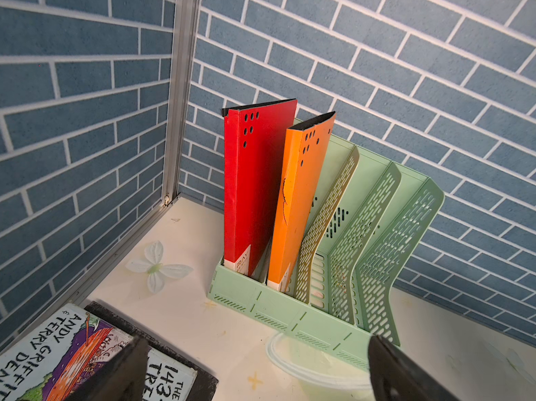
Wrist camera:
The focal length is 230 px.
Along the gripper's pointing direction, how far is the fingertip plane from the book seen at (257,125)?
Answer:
around 25.7 cm
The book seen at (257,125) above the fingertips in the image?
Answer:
yes
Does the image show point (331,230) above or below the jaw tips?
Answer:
above
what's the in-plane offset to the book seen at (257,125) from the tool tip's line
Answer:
left by 0.1 cm, up by 4.6 cm
